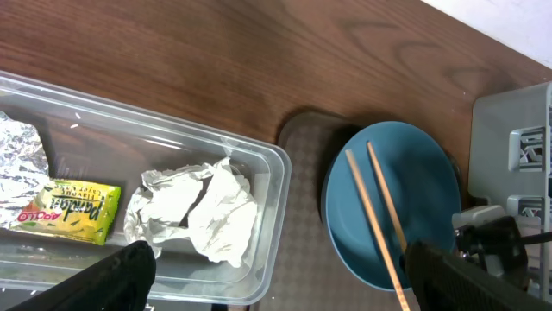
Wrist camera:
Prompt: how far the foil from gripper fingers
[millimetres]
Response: 276

